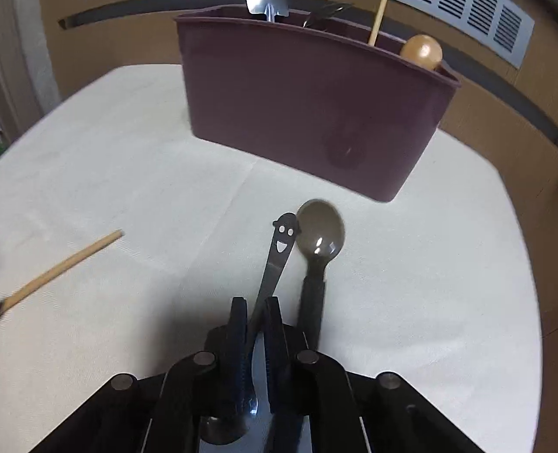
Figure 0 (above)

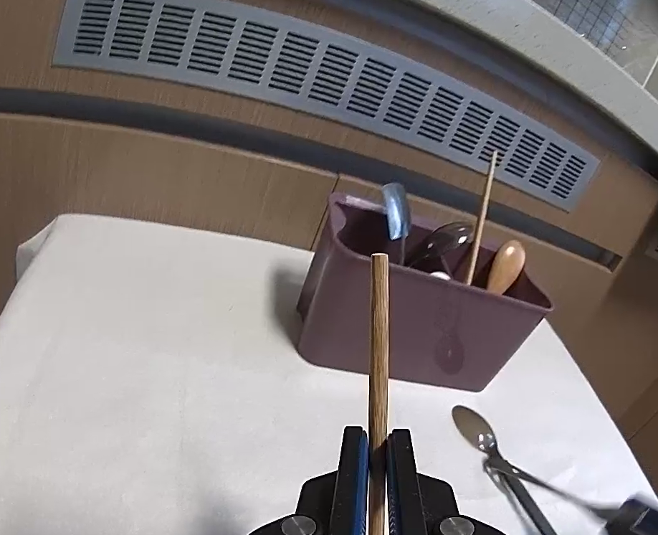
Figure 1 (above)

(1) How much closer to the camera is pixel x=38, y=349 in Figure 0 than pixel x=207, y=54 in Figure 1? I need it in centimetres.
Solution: 25.8 cm
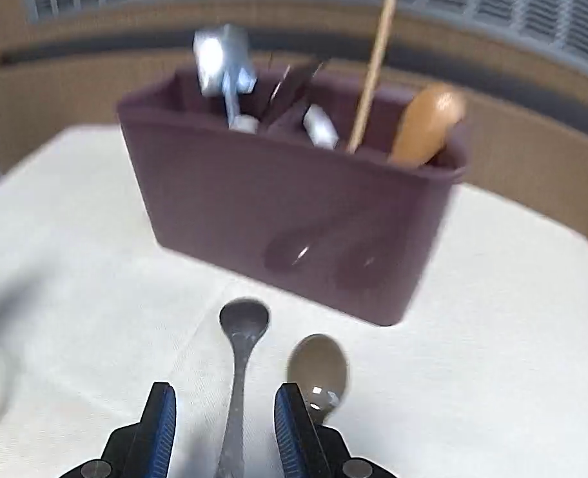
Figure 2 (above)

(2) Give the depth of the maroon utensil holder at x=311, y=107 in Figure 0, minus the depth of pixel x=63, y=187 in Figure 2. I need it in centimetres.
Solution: -16.9 cm
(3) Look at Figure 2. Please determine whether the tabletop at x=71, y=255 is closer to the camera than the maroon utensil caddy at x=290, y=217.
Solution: no
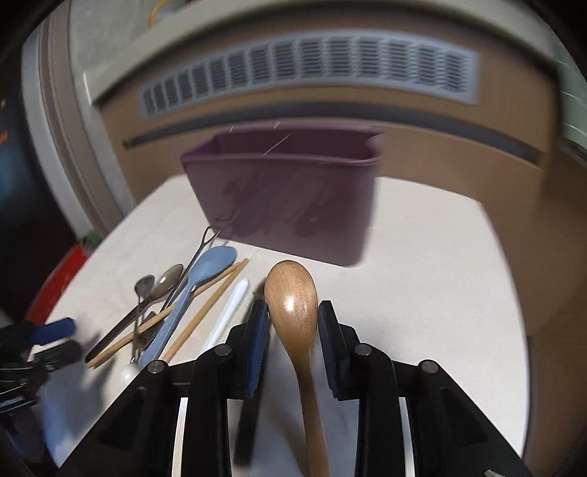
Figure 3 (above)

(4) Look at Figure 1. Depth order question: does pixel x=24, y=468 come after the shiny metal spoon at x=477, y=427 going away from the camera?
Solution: no
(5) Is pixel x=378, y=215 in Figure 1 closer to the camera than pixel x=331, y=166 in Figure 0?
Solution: no
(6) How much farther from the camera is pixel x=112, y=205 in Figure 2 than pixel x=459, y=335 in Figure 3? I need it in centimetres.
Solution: 16.4 cm
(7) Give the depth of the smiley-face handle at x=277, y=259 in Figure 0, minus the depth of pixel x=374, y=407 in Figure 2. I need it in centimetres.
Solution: -3.4 cm
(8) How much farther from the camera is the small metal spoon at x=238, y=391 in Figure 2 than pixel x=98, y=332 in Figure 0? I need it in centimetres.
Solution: 8.0 cm
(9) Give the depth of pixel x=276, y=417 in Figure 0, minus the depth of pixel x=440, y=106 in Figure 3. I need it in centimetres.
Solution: -10.5 cm
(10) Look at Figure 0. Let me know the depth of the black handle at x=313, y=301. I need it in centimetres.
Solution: ~13.3 cm
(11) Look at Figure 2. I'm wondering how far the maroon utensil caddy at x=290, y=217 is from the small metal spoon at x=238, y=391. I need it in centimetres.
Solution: ~9.0 cm
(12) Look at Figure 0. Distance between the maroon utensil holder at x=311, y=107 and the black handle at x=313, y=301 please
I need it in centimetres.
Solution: ~11.6 cm
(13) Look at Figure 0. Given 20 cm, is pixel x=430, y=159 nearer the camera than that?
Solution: no
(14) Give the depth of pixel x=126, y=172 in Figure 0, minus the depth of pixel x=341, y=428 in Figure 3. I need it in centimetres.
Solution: 6.7 cm
